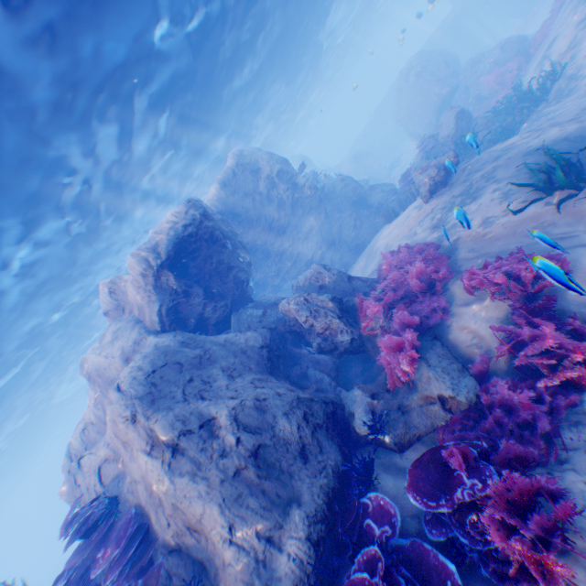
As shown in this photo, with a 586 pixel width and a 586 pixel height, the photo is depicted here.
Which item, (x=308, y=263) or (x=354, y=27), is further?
(x=354, y=27)

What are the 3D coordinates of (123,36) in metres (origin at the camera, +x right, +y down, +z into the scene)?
(-5.04, -7.62, 8.70)

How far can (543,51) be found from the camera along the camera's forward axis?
13.3m

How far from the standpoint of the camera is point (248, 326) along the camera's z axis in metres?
9.30

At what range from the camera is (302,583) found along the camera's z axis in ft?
12.7

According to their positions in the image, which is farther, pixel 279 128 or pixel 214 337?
pixel 279 128

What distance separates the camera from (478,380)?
4.89m

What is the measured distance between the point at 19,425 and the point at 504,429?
37.6m

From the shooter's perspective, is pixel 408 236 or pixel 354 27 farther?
pixel 354 27

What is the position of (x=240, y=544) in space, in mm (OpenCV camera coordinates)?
(-760, 3629, 4230)

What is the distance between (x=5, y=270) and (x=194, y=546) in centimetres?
1254

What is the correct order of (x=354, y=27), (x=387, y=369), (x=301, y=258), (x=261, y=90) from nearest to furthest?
(x=387, y=369), (x=301, y=258), (x=261, y=90), (x=354, y=27)

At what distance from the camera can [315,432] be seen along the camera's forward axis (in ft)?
17.7

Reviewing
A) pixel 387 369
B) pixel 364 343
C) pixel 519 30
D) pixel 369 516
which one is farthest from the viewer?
pixel 519 30

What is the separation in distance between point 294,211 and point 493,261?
11.6 meters

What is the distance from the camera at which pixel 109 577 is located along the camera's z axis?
496cm

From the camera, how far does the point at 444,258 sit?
676 centimetres

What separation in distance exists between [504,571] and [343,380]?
14.6 feet

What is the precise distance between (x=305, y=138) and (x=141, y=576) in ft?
210

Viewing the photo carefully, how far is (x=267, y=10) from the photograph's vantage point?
47.4ft

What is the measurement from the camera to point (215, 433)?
211 inches

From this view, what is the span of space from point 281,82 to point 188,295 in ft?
73.6

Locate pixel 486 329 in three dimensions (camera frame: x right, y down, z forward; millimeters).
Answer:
(3467, 648, 5246)
